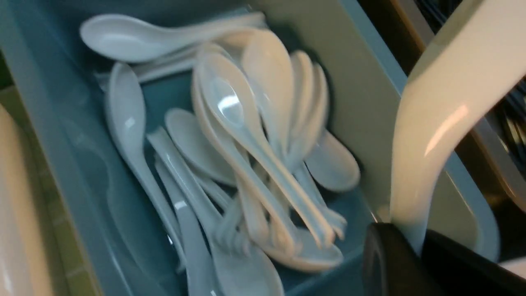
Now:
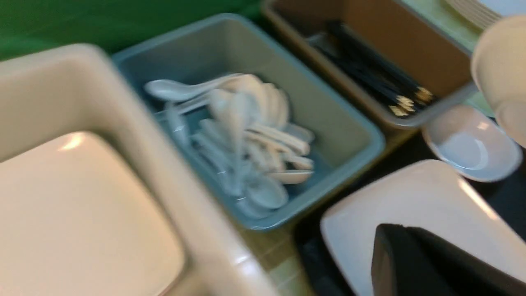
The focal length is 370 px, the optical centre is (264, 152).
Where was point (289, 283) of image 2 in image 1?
out of view
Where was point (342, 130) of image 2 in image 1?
hidden
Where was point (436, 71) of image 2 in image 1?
out of view
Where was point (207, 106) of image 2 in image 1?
[190, 73]
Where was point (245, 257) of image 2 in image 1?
out of view
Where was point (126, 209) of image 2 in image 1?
out of view
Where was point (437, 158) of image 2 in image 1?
out of view
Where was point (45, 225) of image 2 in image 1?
out of view
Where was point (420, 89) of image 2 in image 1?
out of view
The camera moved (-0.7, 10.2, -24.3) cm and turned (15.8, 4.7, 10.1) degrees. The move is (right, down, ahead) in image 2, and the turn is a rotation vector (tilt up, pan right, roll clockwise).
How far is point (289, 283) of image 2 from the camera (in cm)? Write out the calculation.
Match in image 1: out of view, so can't triangulate
Depth by eye ≈ 43.8 cm
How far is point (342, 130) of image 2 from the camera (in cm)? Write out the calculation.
Match in image 1: hidden, so can't triangulate
Depth by eye ≈ 49.4 cm
